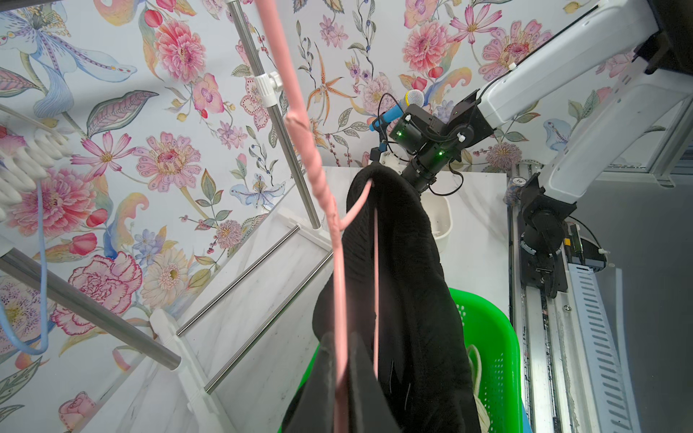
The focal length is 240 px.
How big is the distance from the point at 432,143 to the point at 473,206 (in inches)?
11.20

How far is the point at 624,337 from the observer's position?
14.97 inches

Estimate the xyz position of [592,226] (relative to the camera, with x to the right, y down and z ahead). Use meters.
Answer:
(0.544, 0.032, 0.530)

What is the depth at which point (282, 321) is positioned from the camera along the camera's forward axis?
1.742 feet

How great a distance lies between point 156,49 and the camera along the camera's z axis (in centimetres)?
55.2

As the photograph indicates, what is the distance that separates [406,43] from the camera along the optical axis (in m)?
0.68

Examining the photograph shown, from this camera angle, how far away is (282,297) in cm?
57.9

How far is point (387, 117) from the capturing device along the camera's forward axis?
2.217 feet

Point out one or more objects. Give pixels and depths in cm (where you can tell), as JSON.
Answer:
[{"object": "pink coated wire hanger", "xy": [338, 270]}, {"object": "green perforated plastic basket", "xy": [495, 337], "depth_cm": 35.1}]

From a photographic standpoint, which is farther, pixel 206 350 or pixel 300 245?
pixel 300 245

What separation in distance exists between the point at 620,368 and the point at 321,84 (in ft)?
3.10

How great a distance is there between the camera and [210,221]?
71.1cm

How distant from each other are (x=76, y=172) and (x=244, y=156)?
15.43 inches

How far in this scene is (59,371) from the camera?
1.533ft

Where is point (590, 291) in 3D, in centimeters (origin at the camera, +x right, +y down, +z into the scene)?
(44.7, 13.6, 43.9)

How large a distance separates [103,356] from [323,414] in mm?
730

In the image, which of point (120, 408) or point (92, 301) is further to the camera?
point (120, 408)

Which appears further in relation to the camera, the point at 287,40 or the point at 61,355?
the point at 287,40
